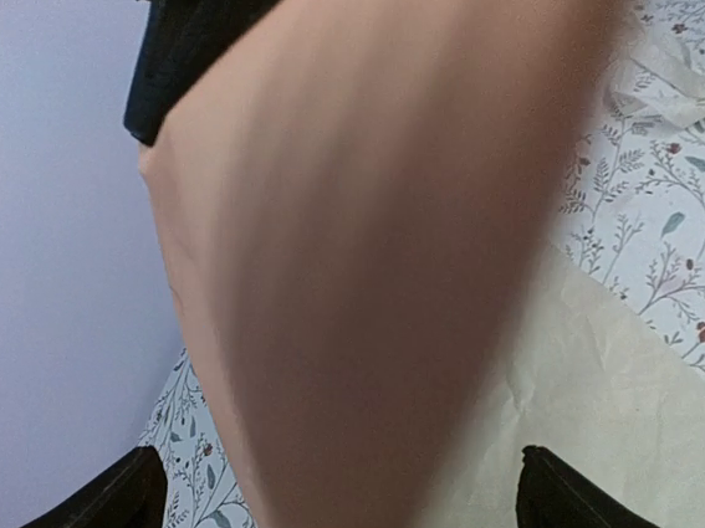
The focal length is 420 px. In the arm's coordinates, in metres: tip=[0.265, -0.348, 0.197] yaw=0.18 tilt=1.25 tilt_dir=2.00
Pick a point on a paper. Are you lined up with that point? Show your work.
Paper: pixel (588, 386)
Where the gripper would land if lowered vertically: (529, 513)
Error right in the image ≈ 0.054 m
Error up in the image ≈ 0.067 m
Image right, in the arm's axes = (cos(yaw), sin(yaw)) = (cos(0.18), sin(0.18)) = (0.984, 0.179)
Image up, in the arm's axes = (-sin(yaw), cos(yaw)) = (-0.179, 0.984)
Move = error right · image right + error up · image up = 0.054 · (0.984, 0.179) + 0.067 · (-0.179, 0.984) = (0.041, 0.076) m
Target = tip + move = (0.265, -0.348) + (0.041, 0.076) = (0.306, -0.272) m
Distance to move = √(0.041² + 0.076²) = 0.086 m
Lined up (within 0.02 m)? 0.086 ≥ 0.02, so no
